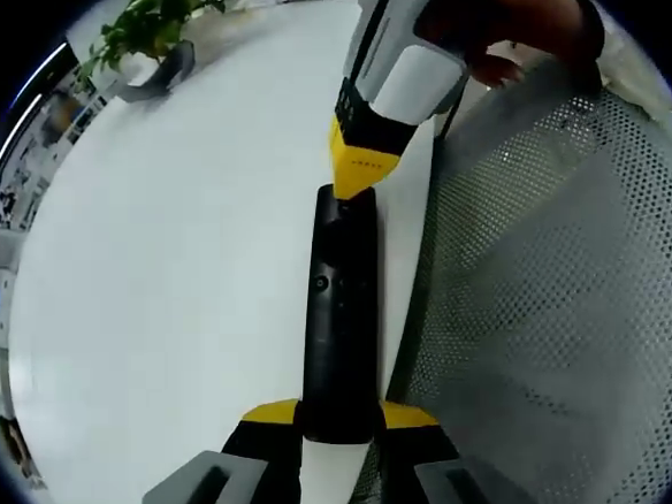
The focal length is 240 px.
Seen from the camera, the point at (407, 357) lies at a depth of 12.5cm.
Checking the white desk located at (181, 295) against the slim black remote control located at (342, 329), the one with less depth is the slim black remote control.
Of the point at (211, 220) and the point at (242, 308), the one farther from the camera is the point at (211, 220).
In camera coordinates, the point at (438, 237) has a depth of 15.0cm.
